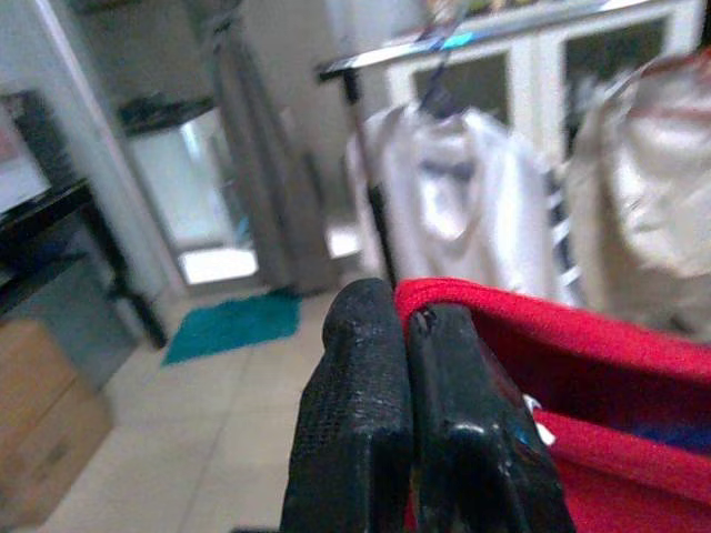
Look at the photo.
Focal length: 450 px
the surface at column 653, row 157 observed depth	69 cm
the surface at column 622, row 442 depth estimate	9 cm
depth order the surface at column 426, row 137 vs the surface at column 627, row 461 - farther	the surface at column 426, row 137
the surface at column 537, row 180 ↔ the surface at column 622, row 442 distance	50 cm
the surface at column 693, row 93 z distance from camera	64 cm
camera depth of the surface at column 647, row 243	71 cm
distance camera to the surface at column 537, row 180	54 cm
